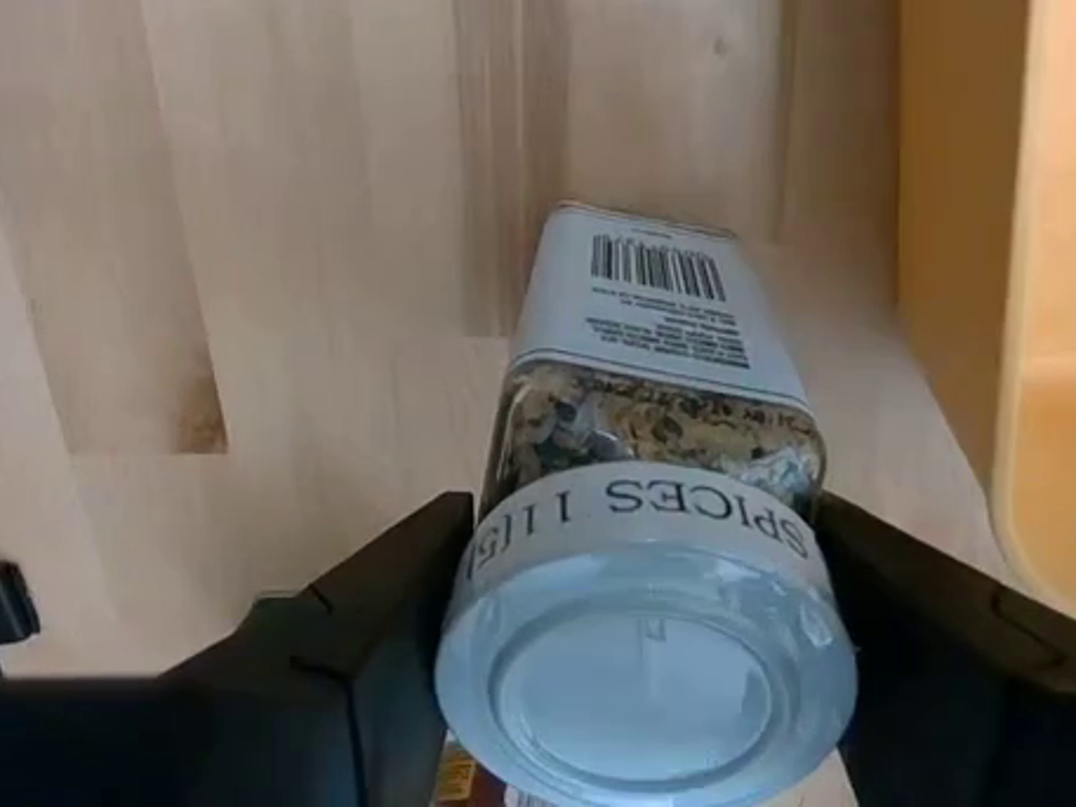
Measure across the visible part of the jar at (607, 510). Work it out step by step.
Real size ≈ 4.0 cm
Edge pixels: (486, 484), (820, 558)
Size in the image = √((820 − 486)² + (558 − 484)²) = 342 px
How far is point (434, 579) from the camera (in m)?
0.081
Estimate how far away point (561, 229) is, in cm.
14.4
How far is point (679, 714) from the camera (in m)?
0.080
